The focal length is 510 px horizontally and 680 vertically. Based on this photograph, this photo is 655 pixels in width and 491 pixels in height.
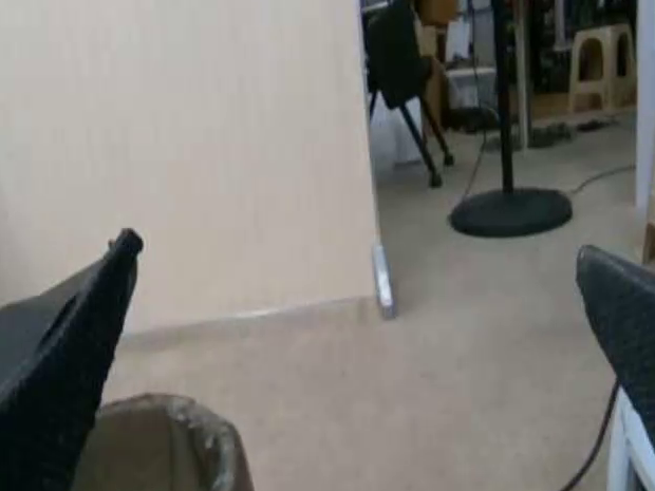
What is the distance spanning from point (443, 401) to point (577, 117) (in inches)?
104.32

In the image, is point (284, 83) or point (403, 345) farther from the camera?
point (284, 83)

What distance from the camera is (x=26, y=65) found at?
129.8cm

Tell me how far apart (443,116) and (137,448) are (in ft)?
10.694

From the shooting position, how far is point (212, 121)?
131.0cm

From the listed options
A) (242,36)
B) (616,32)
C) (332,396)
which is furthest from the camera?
(616,32)

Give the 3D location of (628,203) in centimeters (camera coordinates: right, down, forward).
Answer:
(100.2, -10.5, 172.6)

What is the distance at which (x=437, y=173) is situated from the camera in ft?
7.647

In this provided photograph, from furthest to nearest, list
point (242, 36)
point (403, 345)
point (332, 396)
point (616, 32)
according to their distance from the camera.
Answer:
point (616, 32), point (242, 36), point (403, 345), point (332, 396)

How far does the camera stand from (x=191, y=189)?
1.340 m

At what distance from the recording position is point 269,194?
1.337 meters

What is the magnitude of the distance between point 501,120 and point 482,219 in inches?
10.01

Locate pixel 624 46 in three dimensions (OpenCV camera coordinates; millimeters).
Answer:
(1897, -949, 3324)

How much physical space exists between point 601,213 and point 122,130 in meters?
1.455

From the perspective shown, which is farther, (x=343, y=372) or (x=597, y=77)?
(x=597, y=77)

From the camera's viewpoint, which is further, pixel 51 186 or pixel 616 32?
pixel 616 32

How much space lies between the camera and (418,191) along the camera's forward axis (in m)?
2.277

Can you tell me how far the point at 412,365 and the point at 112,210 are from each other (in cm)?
84.0

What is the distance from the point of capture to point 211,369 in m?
1.168

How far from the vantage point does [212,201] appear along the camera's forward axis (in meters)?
1.344

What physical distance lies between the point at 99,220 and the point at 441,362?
36.23 inches

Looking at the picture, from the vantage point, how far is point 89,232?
1364mm

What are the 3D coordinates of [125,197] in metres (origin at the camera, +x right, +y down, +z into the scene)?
(-0.531, -0.093, 1.347)
